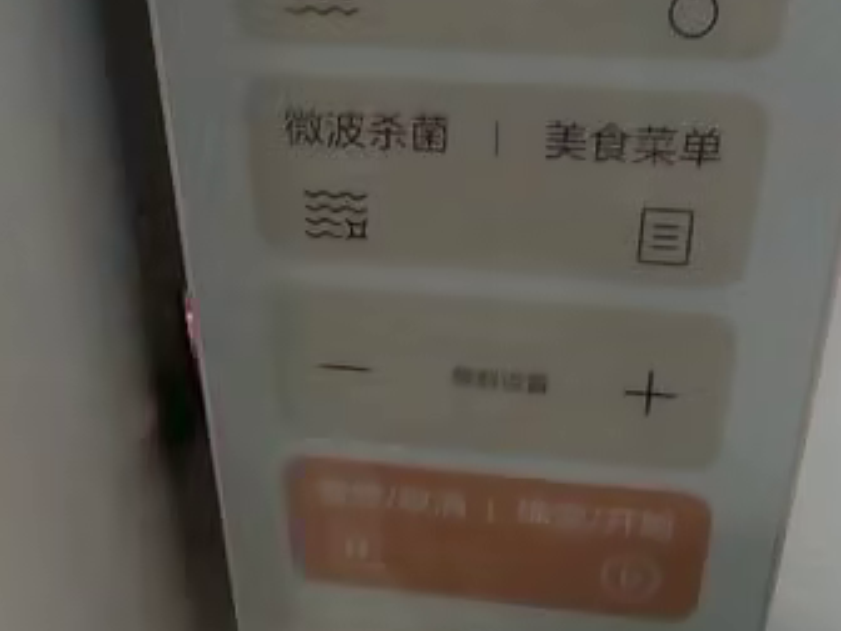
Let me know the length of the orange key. About 0.058 metres, I think.
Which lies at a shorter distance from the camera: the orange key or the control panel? The control panel, I think.
